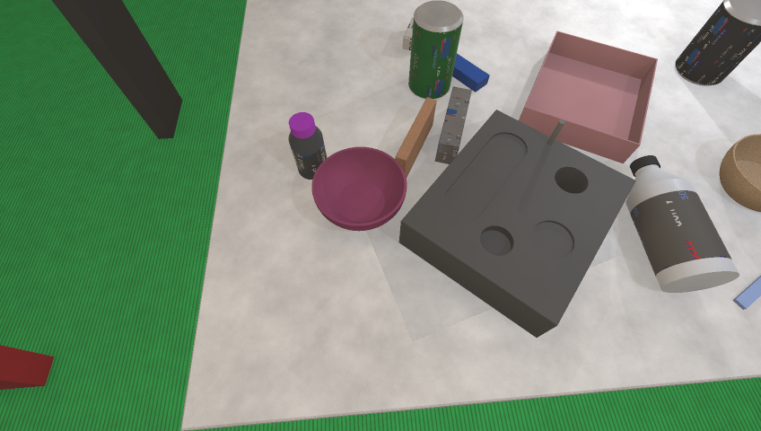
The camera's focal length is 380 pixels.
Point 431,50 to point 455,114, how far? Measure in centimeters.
~9.1 cm.
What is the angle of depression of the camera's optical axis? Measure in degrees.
~61 degrees.
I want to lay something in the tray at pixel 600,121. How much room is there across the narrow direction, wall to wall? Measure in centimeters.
~15.0 cm.
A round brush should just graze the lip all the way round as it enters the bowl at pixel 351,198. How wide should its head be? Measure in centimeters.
~10.8 cm.
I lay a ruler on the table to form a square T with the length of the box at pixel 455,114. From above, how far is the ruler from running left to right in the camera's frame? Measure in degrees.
~16 degrees.
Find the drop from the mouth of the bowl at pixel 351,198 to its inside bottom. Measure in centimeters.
~3.9 cm.
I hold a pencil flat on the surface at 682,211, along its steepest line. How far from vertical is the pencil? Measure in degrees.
~73 degrees.
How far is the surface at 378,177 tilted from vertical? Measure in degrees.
~48 degrees.
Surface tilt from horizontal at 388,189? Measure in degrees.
~39 degrees.
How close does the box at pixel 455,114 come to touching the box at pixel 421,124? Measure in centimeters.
~1.6 cm.
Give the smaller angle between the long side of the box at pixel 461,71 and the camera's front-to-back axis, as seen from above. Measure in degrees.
~41 degrees.
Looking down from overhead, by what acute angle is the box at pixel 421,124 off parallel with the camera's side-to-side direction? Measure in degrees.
~66 degrees.
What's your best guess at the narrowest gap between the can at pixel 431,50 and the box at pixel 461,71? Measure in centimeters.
~1.1 cm.
